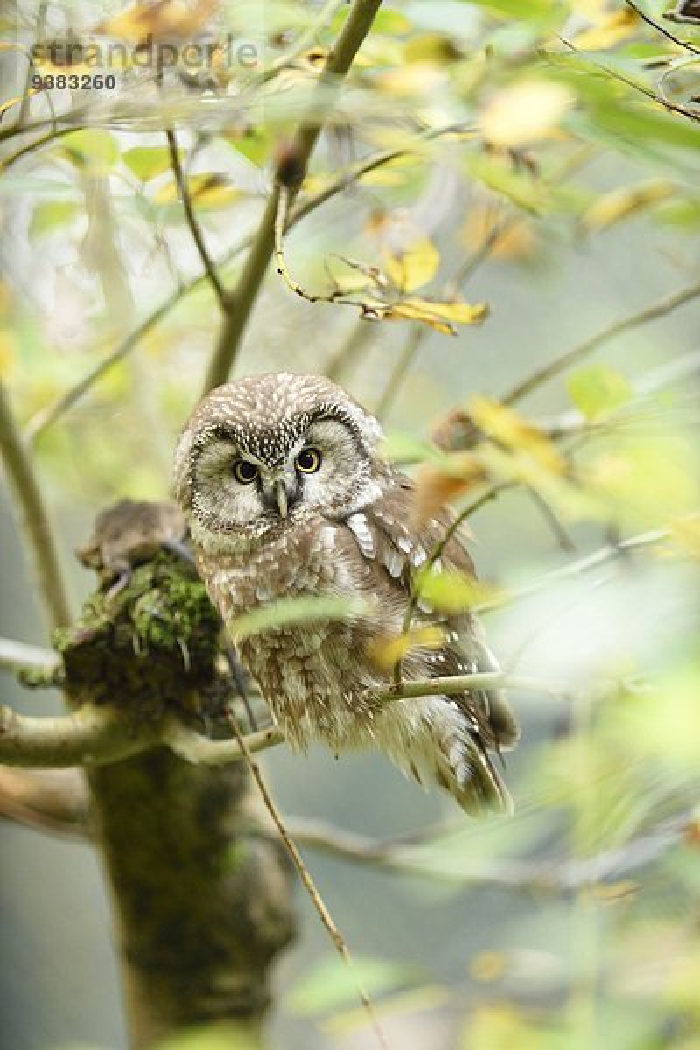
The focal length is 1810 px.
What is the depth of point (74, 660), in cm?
82.2
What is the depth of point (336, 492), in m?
0.83
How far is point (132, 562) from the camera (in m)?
0.84
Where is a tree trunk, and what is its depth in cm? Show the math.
Position in the image: (177, 814)
Endpoints: (140, 504), (235, 1045)
Span in pixels = √((235 − 140)² + (1045 − 504)²) = 549 px
Actual span ≈ 28.7 cm
Depth = focal length × actual span / span in pixels = 1810 × 28.7 / 549 = 94.6 cm
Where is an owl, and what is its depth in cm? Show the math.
Position in the image: (350, 545)
Endpoints: (221, 387), (473, 811)
Span in pixels = √((473 − 221)² + (811 − 387)²) = 493 px
Actual span ≈ 22.3 cm
Depth = focal length × actual span / span in pixels = 1810 × 22.3 / 493 = 81.9 cm
